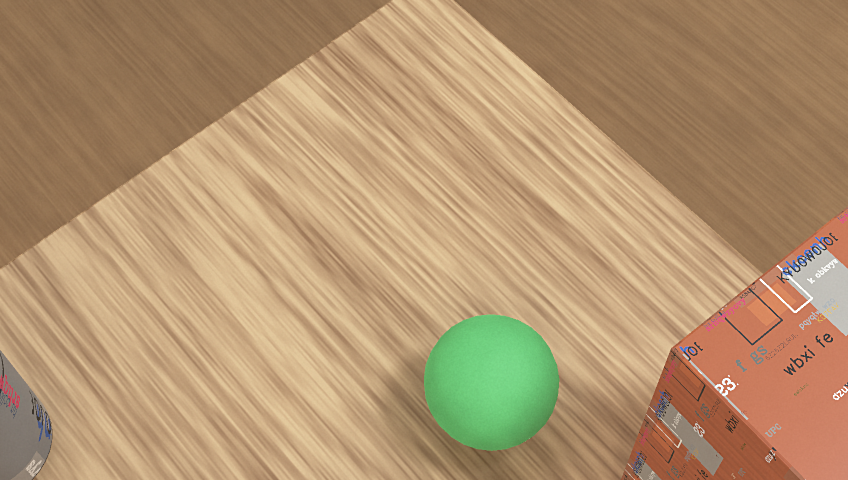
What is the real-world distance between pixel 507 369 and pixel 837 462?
6.43 inches

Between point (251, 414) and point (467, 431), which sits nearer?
point (467, 431)

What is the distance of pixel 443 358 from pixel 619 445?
0.302ft

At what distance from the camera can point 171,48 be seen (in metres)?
1.454

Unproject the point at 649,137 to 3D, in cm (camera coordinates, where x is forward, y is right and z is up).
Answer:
(138.3, 24.9, 11.3)

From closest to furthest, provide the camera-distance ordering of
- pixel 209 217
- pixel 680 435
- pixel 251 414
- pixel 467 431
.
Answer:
1. pixel 680 435
2. pixel 467 431
3. pixel 251 414
4. pixel 209 217

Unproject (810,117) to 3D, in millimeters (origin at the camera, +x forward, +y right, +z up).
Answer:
(1392, 429, 136)

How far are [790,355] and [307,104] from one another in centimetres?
32.1

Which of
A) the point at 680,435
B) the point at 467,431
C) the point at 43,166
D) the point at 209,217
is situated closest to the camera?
the point at 680,435

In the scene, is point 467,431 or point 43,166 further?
point 43,166

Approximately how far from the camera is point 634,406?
1.807 feet

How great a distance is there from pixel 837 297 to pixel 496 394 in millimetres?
155

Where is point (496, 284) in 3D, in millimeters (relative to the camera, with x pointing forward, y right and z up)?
(581, 34, -21)

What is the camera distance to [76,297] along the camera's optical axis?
0.582m

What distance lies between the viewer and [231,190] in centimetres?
60.8

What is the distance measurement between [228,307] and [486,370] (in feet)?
0.460

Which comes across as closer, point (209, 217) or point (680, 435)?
point (680, 435)

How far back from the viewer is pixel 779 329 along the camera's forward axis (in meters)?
0.382

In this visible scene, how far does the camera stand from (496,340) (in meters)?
0.506

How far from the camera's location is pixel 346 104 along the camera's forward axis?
63.0 cm

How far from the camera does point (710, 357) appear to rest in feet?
1.241

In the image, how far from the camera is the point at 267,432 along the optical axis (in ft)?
1.799

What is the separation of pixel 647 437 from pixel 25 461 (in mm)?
258
